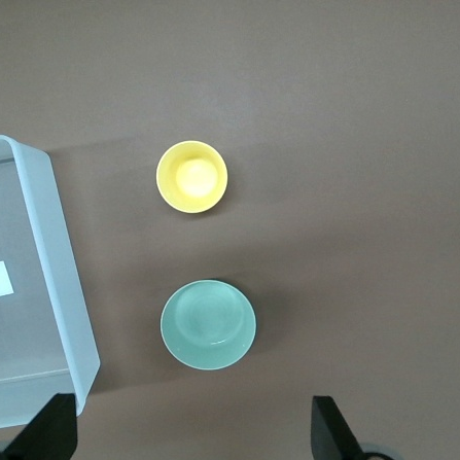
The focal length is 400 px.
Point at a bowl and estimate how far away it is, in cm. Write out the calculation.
Location: (208, 318)
Edge pixels: (161, 325), (255, 325)
Size in pixels = 255 - 161 = 94 px
Real size ≈ 12.5 cm
Distance = focal length × real size / size in pixels = 400 × 12.5 / 94 = 53.2 cm
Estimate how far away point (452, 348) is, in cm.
55.4
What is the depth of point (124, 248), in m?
0.53
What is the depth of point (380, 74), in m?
0.49
